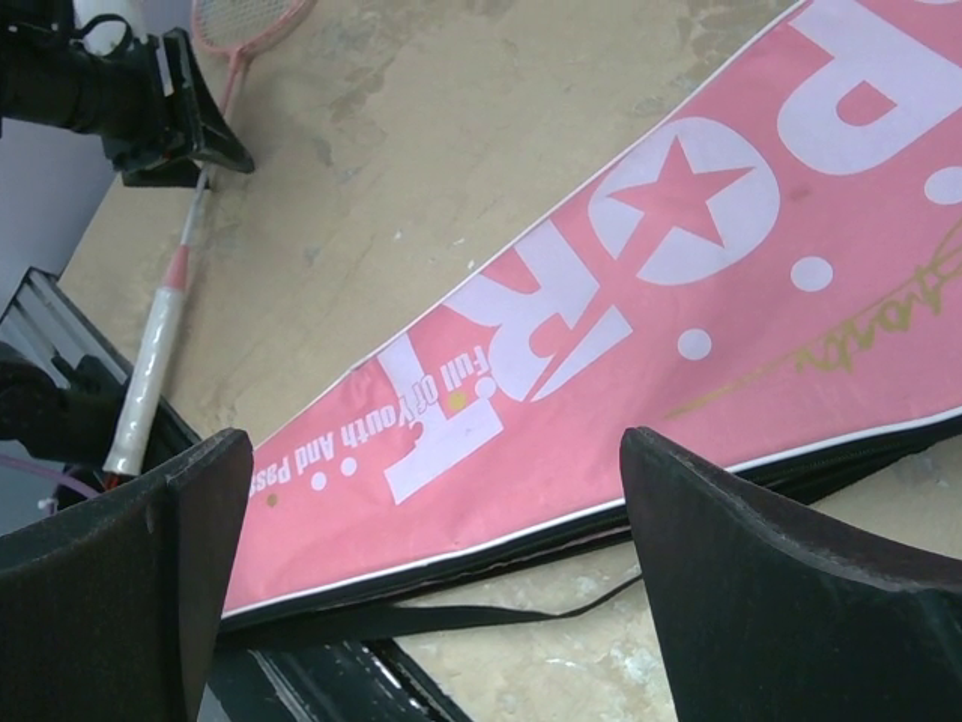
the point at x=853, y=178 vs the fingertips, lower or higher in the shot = higher
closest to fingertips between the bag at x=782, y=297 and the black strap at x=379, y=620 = the bag
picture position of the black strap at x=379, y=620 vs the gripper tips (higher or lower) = lower
